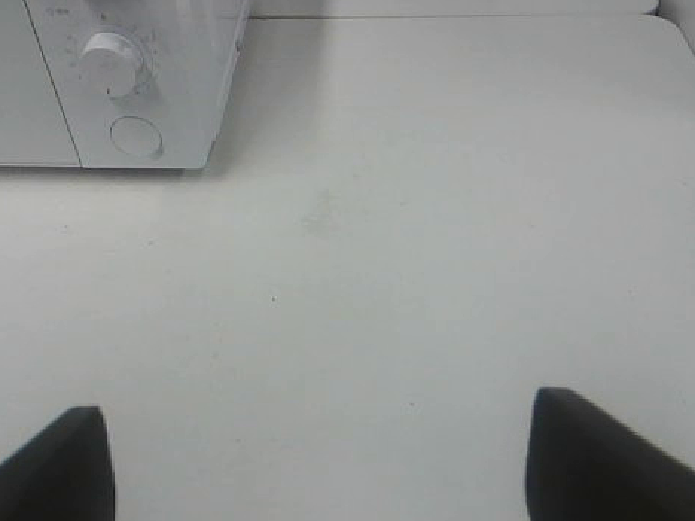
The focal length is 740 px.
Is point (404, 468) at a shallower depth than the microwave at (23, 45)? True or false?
True.
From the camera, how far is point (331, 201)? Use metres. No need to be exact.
0.54
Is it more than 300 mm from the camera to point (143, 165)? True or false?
True.
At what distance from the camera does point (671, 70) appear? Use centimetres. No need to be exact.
67
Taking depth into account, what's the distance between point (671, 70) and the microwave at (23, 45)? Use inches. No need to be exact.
21
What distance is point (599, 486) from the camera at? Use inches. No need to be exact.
4
